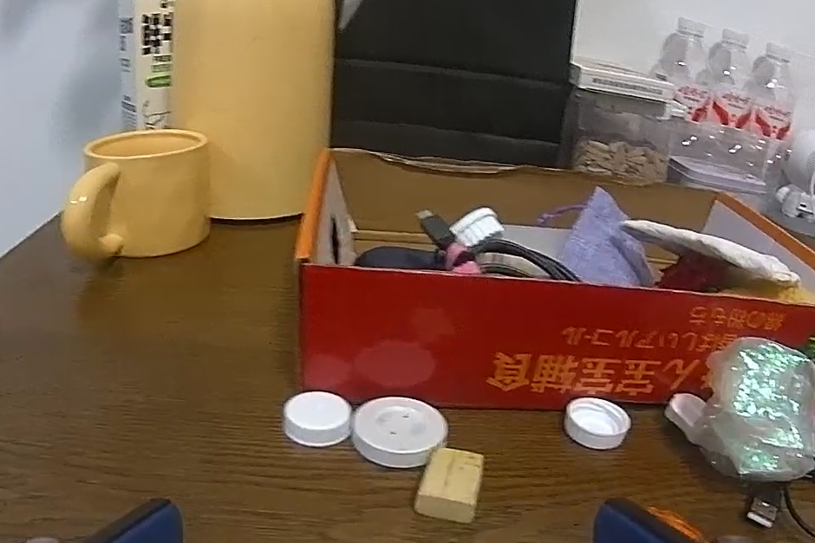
Q1. If a level laser beam moves upward across the image from its bottom, which of the yellow thermos or the yellow mug does it cross first?
A: the yellow thermos B: the yellow mug
A1. B

Q2. When the wrist drifts right in the image from above the yellow mug, is it going away from or toward the tan block at 451,483?
A: toward B: away from
A2. A

Q3. Is more or less of the yellow thermos found on the photo's left half than on its right half?
A: less B: more
A3. B

Q4. If the image were spun half a turn in its own plane, would the yellow mug lie to the left or right of the tan block at 451,483?
A: right B: left
A4. A

Q5. If a depth image from this camera shows near things brighter, would the yellow mug appear brighter than the tan block at 451,483?
A: yes B: no
A5. B

Q6. If a waterline drawn on the image rose steadily from its bottom edge, which of the yellow thermos or the yellow mug would it reach last?
A: the yellow mug B: the yellow thermos
A6. B

